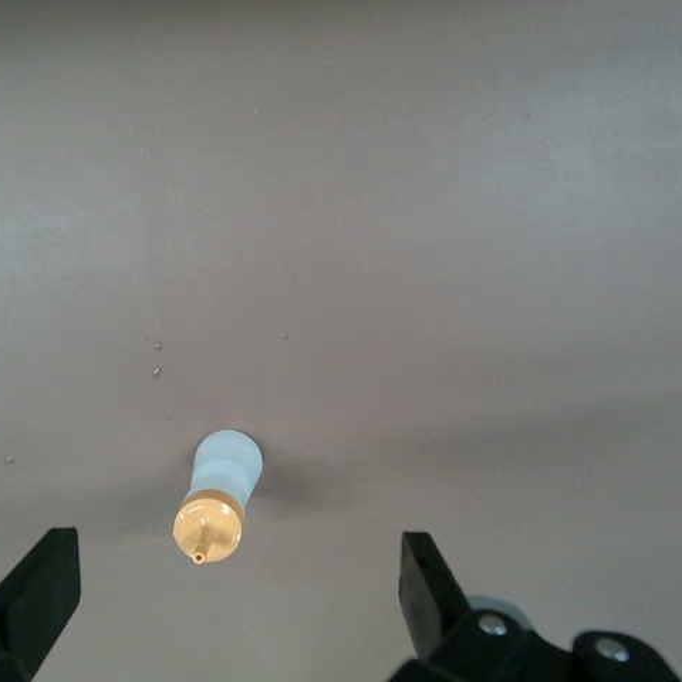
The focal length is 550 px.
Prompt: if the hand moves 200 mm straight ahead, does it still fall short of the bottle at (219, 499)
Response: Yep

Prompt: Must the jaws be moved left so they line up with the bottle at (219, 499)?
Response: Yep

